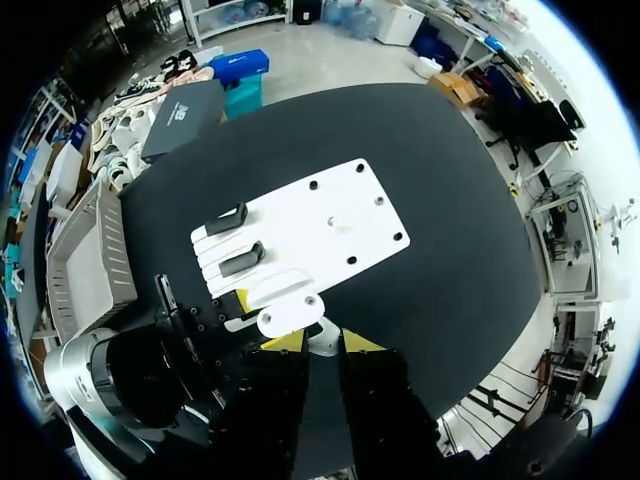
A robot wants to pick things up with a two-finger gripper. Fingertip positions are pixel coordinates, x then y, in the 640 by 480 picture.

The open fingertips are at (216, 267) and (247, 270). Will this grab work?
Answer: No

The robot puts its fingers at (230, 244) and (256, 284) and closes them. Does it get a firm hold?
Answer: Yes

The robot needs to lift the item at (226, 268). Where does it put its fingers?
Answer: [[239, 248], [252, 276]]

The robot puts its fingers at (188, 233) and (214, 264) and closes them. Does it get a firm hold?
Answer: No

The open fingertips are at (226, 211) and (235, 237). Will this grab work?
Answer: Yes

